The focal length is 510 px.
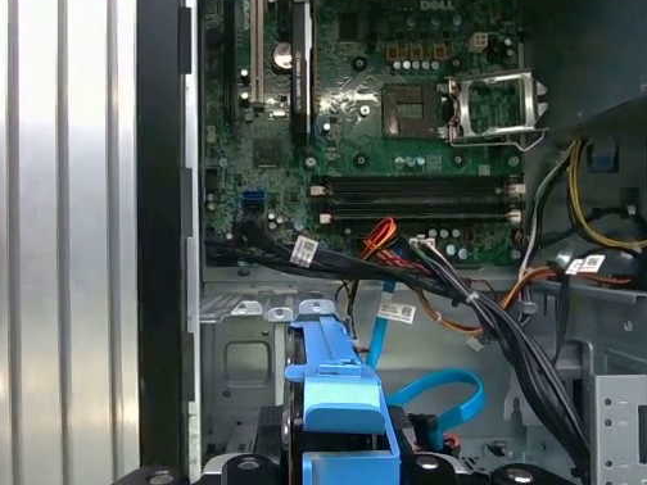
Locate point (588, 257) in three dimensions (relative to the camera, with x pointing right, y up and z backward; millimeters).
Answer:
(165, -9, -325)

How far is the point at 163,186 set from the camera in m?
0.227

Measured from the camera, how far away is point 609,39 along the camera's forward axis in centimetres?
30.7

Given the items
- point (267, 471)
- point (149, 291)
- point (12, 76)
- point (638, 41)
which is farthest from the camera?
point (12, 76)

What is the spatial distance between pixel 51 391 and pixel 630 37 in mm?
462

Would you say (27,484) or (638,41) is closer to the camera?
(638,41)

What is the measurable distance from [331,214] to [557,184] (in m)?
0.185

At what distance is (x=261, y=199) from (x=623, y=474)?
27.1 cm

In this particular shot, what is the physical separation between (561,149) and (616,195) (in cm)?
5.8

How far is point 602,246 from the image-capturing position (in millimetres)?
375

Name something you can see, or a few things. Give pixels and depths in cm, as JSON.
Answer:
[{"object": "cage floor", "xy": [245, 358], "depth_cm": 39.9}]

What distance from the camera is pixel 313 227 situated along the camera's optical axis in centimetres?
38.8

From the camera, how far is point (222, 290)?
39.3cm

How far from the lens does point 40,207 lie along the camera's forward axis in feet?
1.284

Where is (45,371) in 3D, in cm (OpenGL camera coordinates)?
(-22.0, -10.2, -39.2)

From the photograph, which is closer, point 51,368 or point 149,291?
point 149,291

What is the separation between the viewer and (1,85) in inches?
15.28

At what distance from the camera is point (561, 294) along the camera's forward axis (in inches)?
12.98
